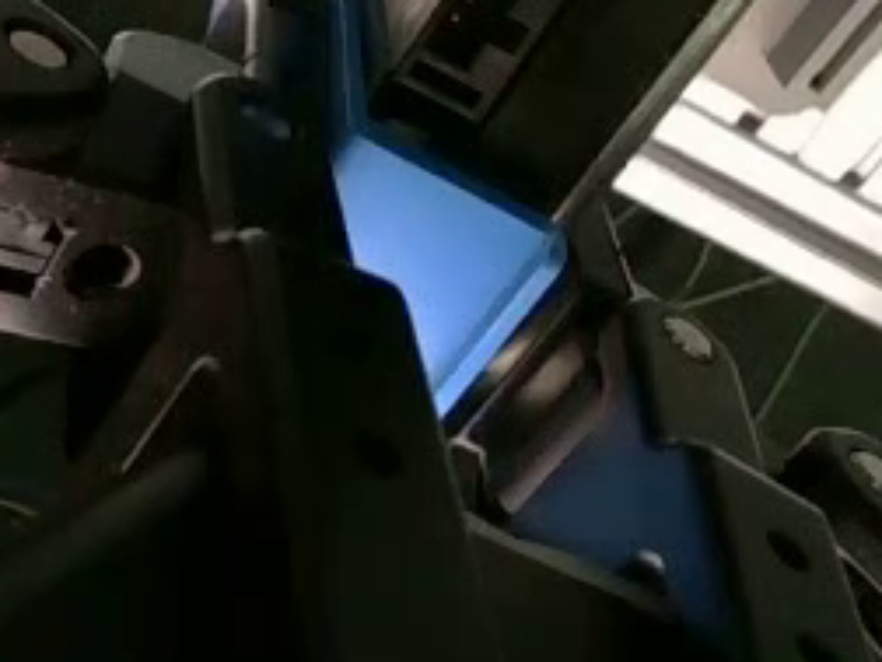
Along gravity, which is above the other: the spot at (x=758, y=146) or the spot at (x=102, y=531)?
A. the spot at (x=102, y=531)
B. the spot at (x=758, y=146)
A.
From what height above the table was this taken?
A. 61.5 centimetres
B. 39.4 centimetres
B.
